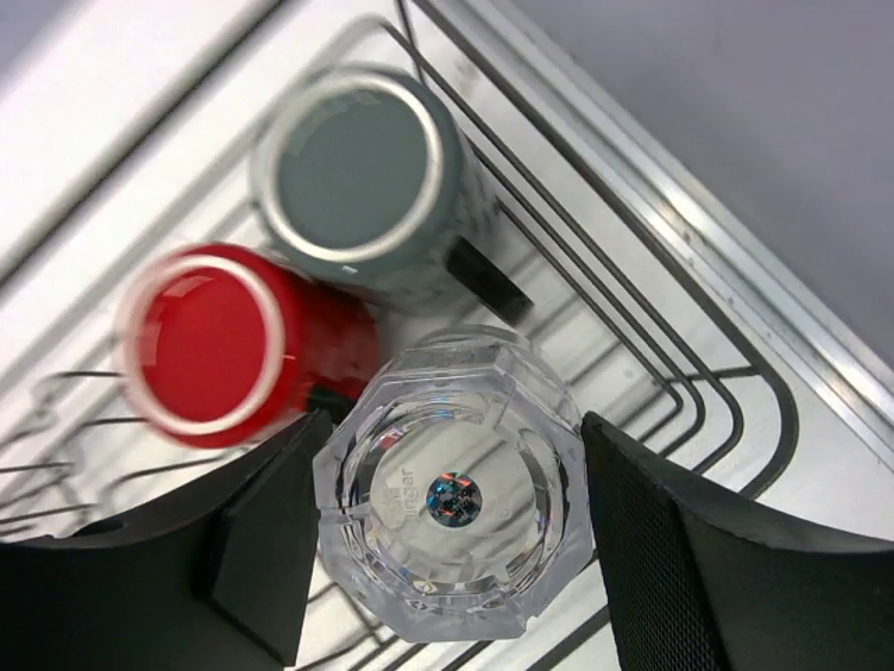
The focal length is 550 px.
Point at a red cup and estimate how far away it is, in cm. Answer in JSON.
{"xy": [233, 345], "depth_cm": 21.9}
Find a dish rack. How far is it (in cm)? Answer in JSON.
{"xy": [685, 387], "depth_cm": 28.4}
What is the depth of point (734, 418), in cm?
27.9
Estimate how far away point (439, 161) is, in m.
0.206
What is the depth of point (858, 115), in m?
0.276
